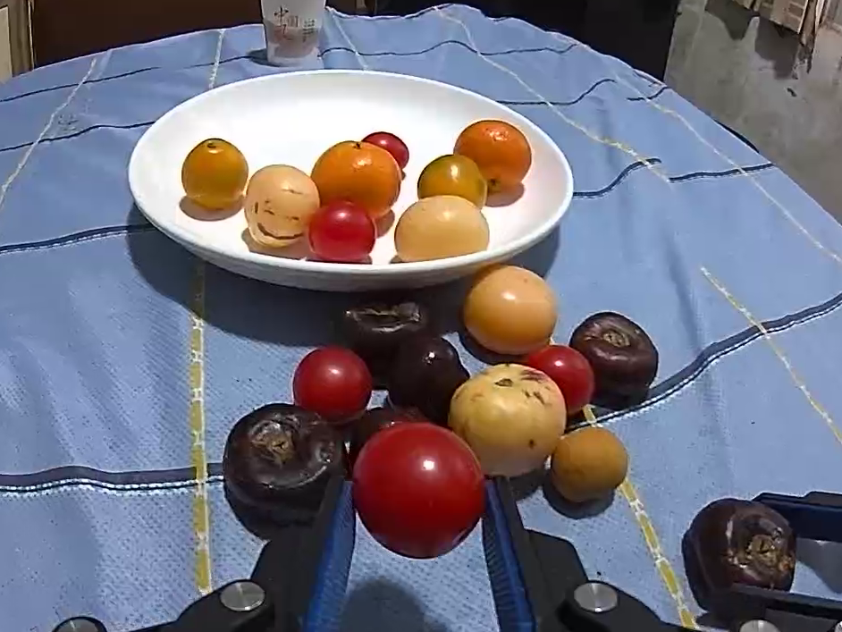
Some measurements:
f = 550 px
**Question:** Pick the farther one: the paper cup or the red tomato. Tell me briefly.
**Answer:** I think the paper cup.

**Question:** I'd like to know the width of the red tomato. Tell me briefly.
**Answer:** Maybe 28 millimetres.

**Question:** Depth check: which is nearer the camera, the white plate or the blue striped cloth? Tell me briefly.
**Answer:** The closer one is the blue striped cloth.

